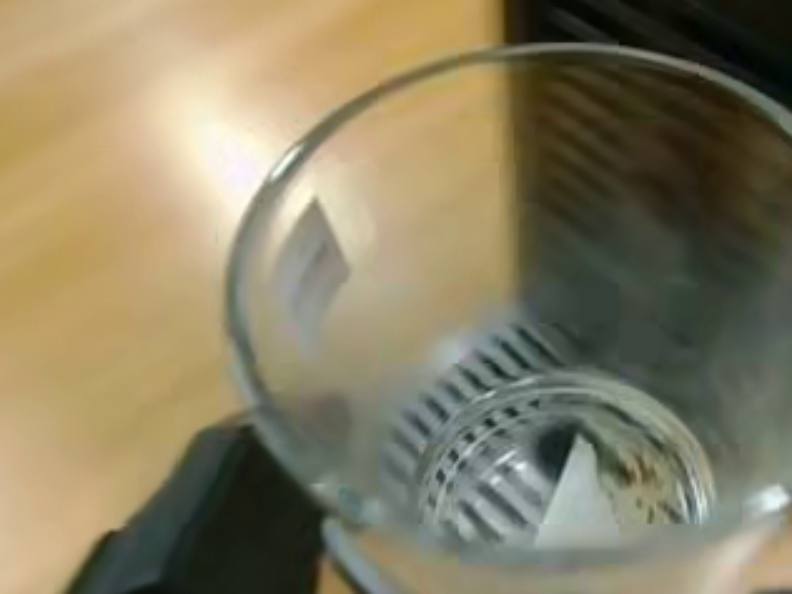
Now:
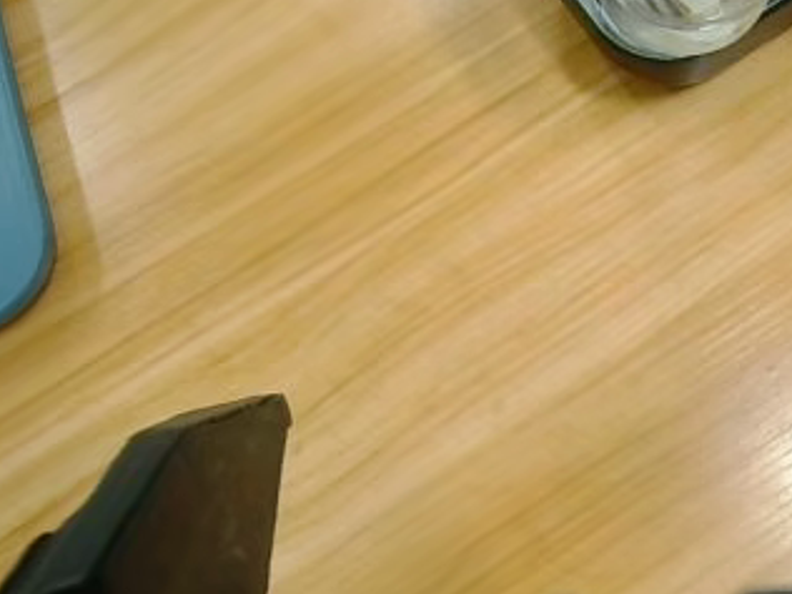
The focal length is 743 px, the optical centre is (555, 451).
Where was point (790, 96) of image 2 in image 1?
out of view
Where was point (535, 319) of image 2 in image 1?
out of view
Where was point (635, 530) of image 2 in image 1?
out of view
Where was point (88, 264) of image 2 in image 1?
out of view
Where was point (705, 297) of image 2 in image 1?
out of view
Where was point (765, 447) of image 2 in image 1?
out of view
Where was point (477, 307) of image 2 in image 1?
out of view
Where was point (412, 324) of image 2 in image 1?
out of view
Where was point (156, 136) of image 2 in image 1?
out of view
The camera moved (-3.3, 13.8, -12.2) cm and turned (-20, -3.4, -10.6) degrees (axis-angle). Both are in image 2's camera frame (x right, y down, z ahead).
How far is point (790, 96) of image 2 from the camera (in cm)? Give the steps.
Same point in image 1: out of view, so can't triangulate
Depth ≈ 29.4 cm
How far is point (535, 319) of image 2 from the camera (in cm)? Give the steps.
Same point in image 1: out of view, so can't triangulate
Depth ≈ 28.0 cm
